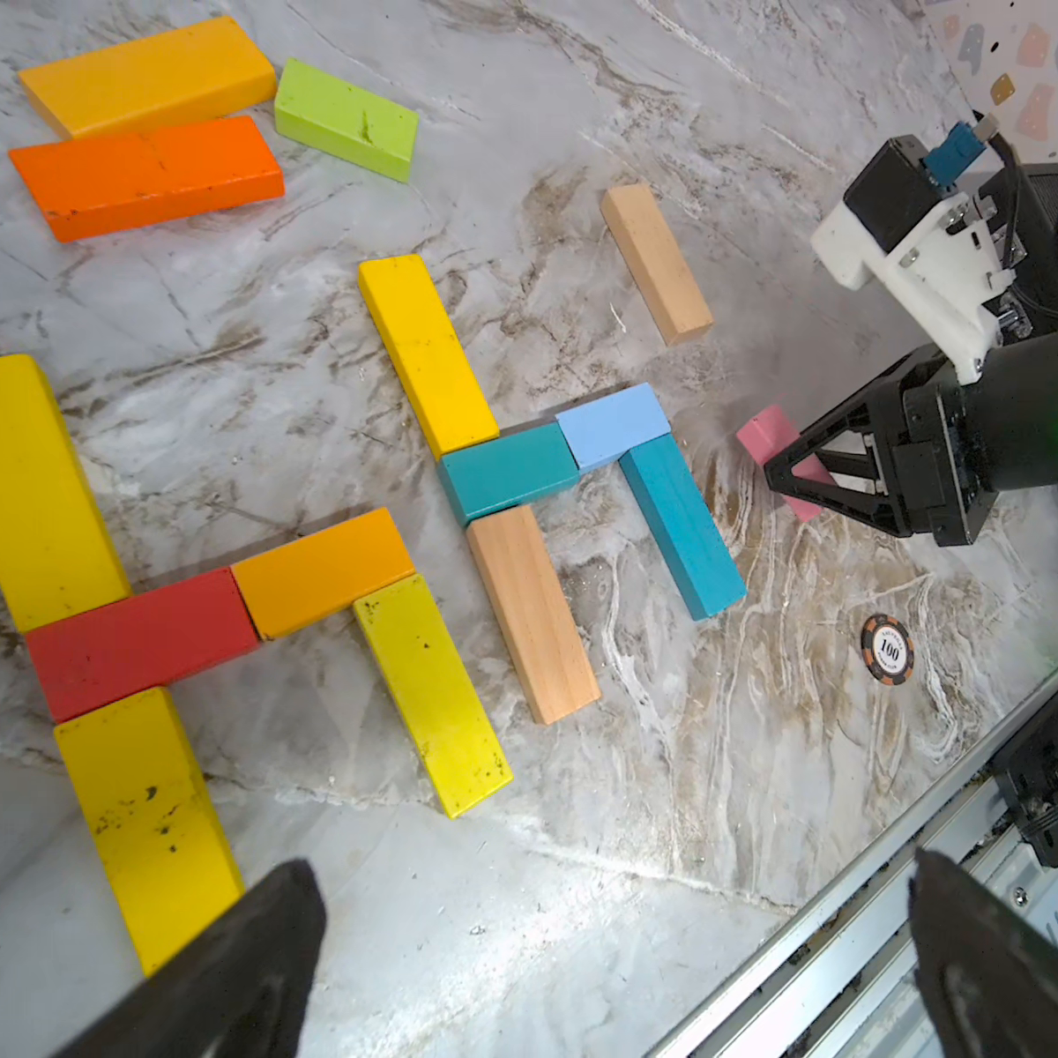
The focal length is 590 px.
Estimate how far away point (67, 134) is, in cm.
23.6
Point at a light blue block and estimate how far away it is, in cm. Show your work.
Position in the image: (655, 468)
Endpoints: (643, 444), (722, 609)
Size in pixels = √((722 − 643)² + (609 − 444)²) = 183 px
Actual size ≈ 8.9 cm
Depth = focal length × actual size / size in pixels = 590 × 8.9 / 183 = 28.7 cm
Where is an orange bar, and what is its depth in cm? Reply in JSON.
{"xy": [103, 185], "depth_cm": 23.5}
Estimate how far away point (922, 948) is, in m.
0.089
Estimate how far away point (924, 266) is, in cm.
24.2
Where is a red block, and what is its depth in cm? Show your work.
Position in the image: (126, 648)
Endpoints: (127, 598), (158, 685)
Size in pixels = √((158 − 127)² + (685 − 598)²) = 92 px
Actual size ≈ 3.0 cm
Depth = focal length × actual size / size in pixels = 590 × 3.0 / 92 = 19.2 cm
